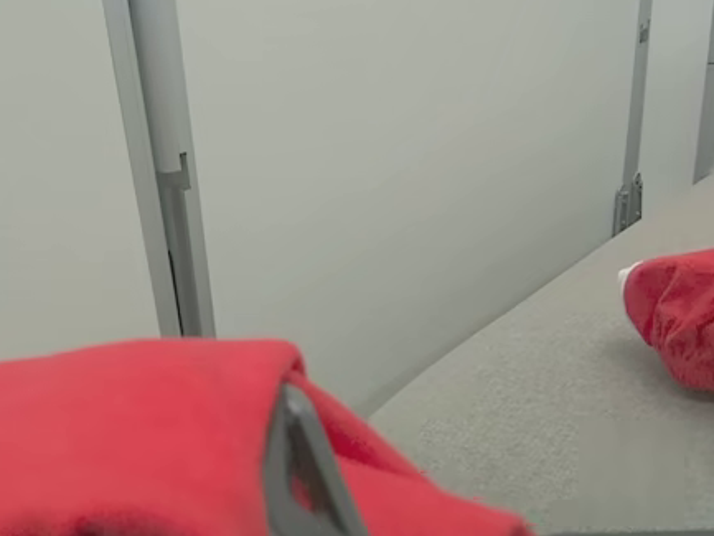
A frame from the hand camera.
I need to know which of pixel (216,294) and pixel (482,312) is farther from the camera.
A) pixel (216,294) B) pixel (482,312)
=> B
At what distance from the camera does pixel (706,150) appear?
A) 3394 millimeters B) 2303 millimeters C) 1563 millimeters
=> C
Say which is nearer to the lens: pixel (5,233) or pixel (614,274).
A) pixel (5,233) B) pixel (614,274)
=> A
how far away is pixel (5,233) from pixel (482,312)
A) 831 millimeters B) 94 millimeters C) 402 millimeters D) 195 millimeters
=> A
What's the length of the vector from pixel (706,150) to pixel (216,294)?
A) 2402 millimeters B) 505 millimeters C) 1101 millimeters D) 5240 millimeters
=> C
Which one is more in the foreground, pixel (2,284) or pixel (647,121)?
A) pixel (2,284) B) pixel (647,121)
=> A
